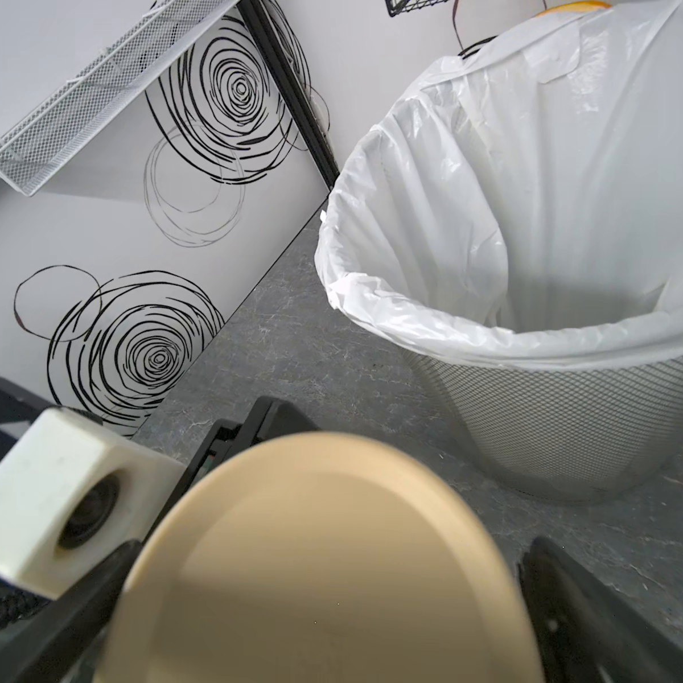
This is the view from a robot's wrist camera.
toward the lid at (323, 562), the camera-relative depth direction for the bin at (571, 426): closer
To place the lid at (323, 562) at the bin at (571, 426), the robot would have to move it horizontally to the right in the image.
